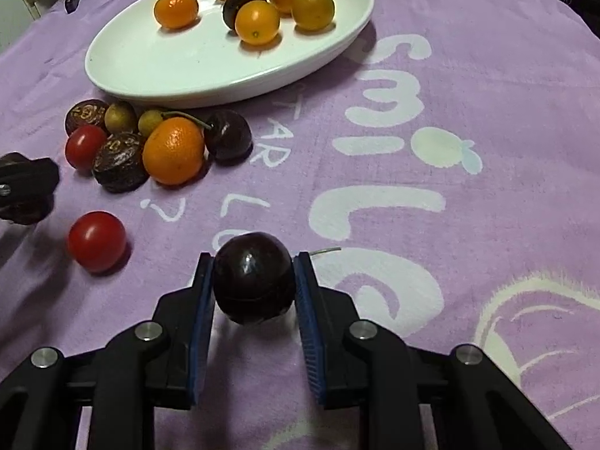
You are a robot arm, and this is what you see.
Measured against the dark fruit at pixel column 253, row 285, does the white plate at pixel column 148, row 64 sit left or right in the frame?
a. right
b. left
b. left
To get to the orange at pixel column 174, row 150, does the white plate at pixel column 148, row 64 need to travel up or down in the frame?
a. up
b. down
b. down
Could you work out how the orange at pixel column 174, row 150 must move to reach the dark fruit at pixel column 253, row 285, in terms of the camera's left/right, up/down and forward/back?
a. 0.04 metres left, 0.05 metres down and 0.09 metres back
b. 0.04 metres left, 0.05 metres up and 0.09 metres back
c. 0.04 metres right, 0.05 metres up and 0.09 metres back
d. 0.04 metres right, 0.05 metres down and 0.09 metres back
d. 0.04 metres right, 0.05 metres down and 0.09 metres back
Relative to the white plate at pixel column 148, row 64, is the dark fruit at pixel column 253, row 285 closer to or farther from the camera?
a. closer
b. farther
a. closer
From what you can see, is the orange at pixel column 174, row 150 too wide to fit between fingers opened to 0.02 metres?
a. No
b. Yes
b. Yes
